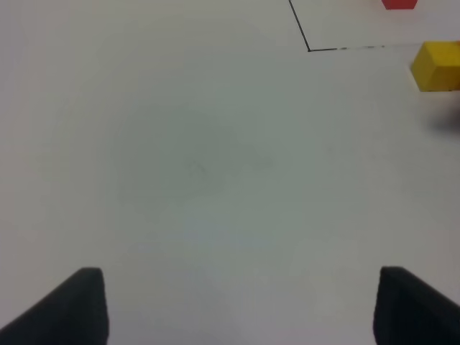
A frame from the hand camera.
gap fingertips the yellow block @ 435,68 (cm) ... 43
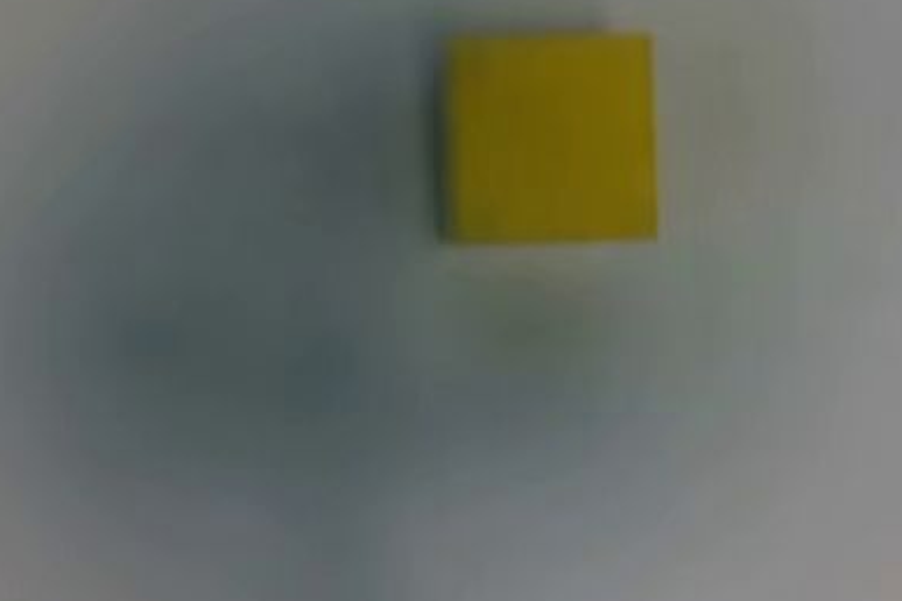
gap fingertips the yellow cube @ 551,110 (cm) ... 16
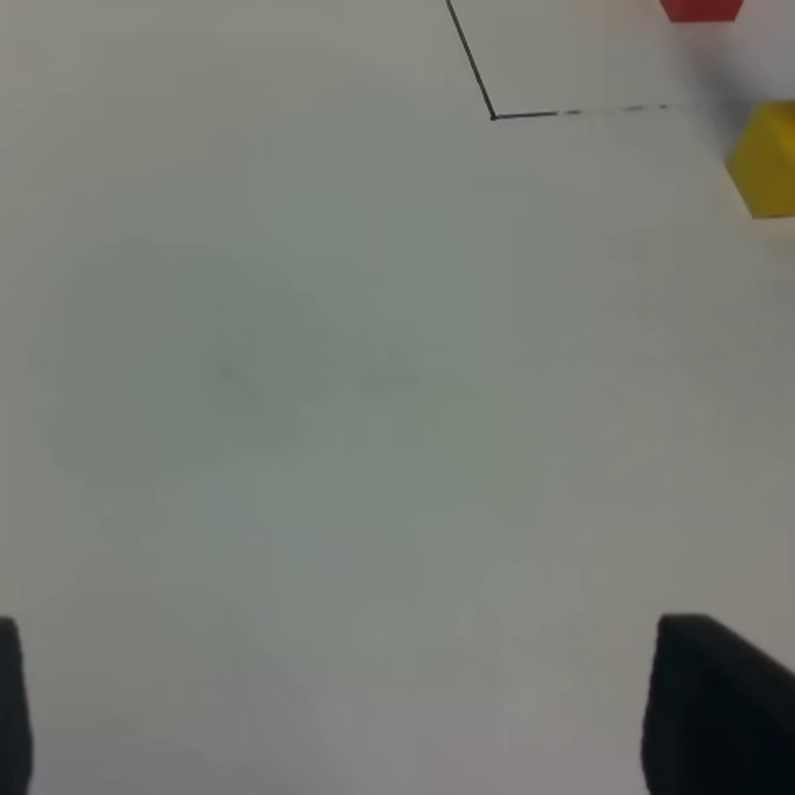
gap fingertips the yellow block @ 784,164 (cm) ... 43
